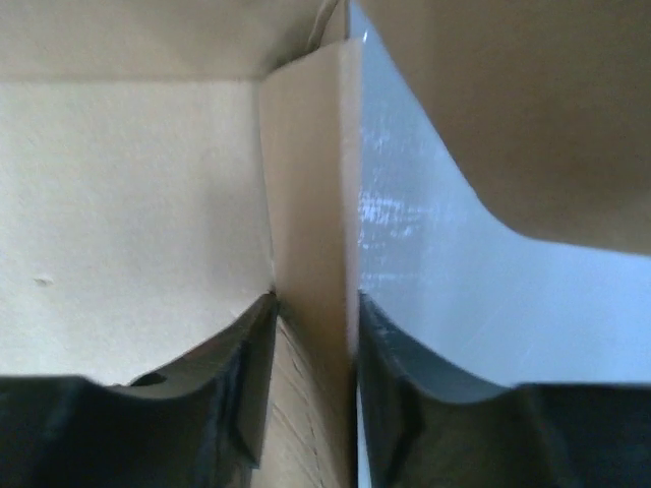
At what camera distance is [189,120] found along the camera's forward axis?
0.13 m

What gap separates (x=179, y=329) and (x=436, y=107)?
0.13m

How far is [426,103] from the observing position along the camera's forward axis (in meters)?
0.15

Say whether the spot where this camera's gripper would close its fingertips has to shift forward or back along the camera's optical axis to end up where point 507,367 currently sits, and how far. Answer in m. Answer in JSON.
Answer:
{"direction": "forward", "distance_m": 0.036}

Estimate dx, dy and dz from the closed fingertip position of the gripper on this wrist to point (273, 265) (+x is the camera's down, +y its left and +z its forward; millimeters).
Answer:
(-13, 16, 1)

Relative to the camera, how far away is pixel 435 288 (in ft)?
0.55

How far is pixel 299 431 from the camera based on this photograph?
0.16m

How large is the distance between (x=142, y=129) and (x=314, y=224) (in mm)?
67

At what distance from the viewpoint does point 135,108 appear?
0.421ft

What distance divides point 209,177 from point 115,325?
6.5cm

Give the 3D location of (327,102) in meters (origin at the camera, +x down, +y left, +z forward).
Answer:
(-0.038, 0.000, 0.105)

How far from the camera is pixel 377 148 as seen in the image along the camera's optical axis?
14.8cm

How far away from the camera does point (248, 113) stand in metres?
0.14

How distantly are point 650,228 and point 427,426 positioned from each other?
0.19 metres

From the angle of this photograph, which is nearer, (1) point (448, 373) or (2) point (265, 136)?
(1) point (448, 373)

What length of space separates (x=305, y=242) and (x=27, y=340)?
108 mm

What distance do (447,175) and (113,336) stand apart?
14.0 centimetres

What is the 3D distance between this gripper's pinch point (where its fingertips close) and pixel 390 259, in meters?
0.04

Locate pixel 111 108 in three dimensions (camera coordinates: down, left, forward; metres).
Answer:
(-0.045, 0.069, 0.127)

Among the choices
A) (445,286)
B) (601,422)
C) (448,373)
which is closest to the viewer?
(601,422)

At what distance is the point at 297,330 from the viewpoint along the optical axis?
0.457 feet

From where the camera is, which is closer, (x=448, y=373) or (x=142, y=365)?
(x=448, y=373)

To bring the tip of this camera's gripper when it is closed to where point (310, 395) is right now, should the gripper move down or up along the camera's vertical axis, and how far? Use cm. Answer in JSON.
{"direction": "down", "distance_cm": 3.4}

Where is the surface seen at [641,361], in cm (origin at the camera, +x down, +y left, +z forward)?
(5.8, -16.1, 20.0)

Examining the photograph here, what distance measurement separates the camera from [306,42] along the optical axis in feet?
0.43

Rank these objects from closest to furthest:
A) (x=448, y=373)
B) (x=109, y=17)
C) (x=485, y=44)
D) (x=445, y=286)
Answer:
(x=448, y=373) → (x=109, y=17) → (x=485, y=44) → (x=445, y=286)

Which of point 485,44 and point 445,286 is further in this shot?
point 445,286
